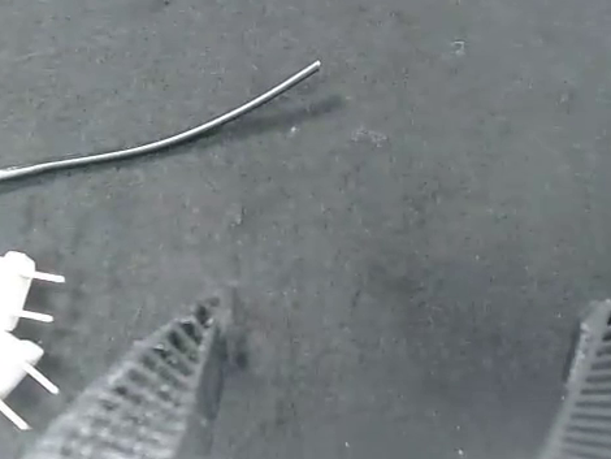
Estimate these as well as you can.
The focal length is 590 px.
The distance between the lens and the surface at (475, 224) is 19.2 cm.
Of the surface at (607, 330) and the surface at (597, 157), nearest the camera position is the surface at (607, 330).
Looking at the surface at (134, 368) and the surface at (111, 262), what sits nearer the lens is the surface at (134, 368).
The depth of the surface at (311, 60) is 21.3 cm.
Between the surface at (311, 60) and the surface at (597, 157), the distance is 10.2 cm.
